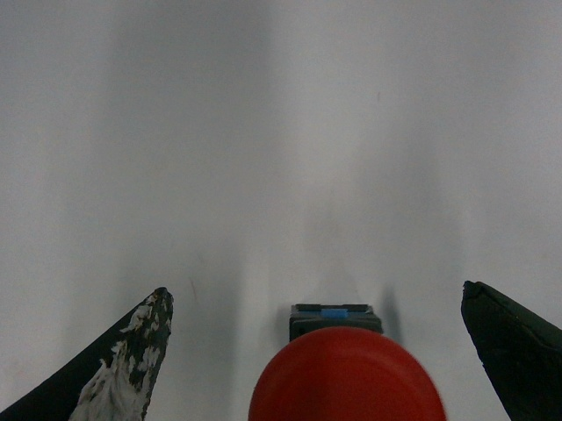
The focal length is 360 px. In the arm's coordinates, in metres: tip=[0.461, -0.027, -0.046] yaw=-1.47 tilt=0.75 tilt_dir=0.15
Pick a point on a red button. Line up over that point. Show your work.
Red button: at (347, 373)
Where the gripper would land: (317, 298)
Offset right in the picture ≈ 0.005 m
Offset up in the picture ≈ -0.016 m
Picture right, in the arm's axes = (cos(yaw), sin(yaw)) = (cos(-1.47), sin(-1.47)) = (0.101, -0.995)
Picture up, in the arm's axes = (-sin(yaw), cos(yaw)) = (0.995, 0.101)
Move = offset right · picture right + offset up · picture up = 0.005 · (0.101, -0.995) + (-0.016) · (0.995, 0.101) = (-0.015, -0.007) m
Target = tip + move = (0.461, -0.027) + (-0.015, -0.007) = (0.446, -0.034) m
Length of the move = √((-0.015)² + (-0.007)²) = 0.017 m
Lined up before the move (within 0.02 m)? 0.017 < 0.02, so yes
